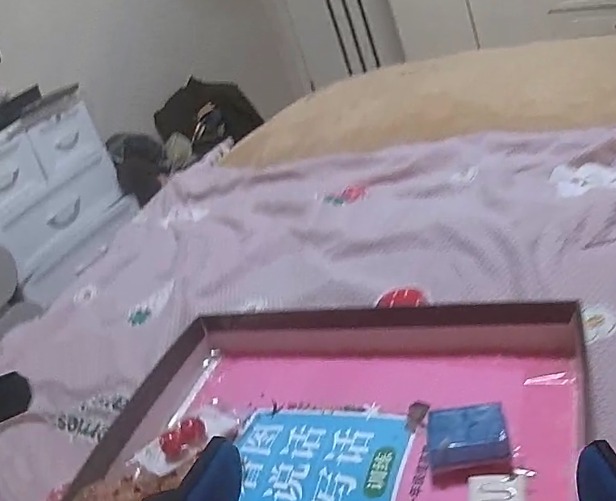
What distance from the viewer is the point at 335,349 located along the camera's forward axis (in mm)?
360

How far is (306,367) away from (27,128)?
141.3cm

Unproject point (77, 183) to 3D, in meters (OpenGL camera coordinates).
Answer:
(-0.766, 0.238, -1.507)

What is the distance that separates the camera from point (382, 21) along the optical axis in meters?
3.017

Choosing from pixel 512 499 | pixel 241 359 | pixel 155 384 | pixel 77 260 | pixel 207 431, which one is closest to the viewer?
pixel 512 499

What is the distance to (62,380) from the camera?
47.3cm

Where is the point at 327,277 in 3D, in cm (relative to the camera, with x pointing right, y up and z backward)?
(1.8, -2.4, -44.9)

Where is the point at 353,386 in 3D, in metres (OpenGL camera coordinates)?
(0.029, -0.091, -0.325)

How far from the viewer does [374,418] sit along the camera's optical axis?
289mm

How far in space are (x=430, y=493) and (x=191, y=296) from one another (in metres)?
0.345

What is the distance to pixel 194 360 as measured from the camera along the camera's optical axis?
0.400 metres

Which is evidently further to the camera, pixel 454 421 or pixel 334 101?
pixel 334 101

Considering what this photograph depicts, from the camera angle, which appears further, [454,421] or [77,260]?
[77,260]

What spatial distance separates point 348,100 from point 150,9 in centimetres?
163.6

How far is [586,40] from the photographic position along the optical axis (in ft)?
4.169

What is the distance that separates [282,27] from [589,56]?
2.603 meters

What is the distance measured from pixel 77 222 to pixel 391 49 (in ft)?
7.843

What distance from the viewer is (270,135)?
1.156m

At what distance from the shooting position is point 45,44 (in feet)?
5.681

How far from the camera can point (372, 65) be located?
3.206 m

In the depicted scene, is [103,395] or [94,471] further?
[103,395]

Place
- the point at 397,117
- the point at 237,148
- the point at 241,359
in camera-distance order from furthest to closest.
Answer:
the point at 237,148 > the point at 397,117 > the point at 241,359

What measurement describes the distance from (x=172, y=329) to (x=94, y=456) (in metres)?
0.174
